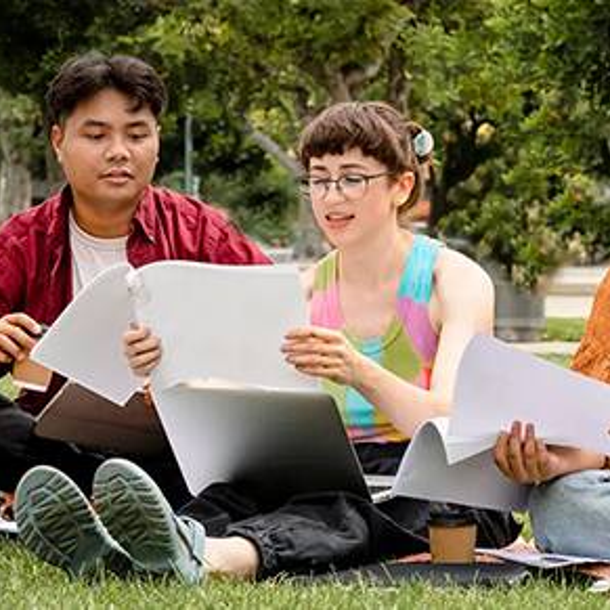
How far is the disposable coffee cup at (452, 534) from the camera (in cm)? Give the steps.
Endpoints: (451, 506), (451, 564)
True span ~ 10.8 cm
Span in pixels = 564 - 506 = 58 px
Focal length ~ 2310 px
Distance from the camera = focal length * true span / span in pixels = 2310 * 10.8 / 58 = 430.1 cm
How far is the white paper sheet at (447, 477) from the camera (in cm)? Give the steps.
Endpoints: (396, 472), (526, 490)
True span ~ 23.5 cm
Span in pixels = sqrt((526 - 396)**2 + (490 - 472)**2) = 131 px
Distance from the camera = focal length * true span / span in pixels = 2310 * 23.5 / 131 = 414.4 cm
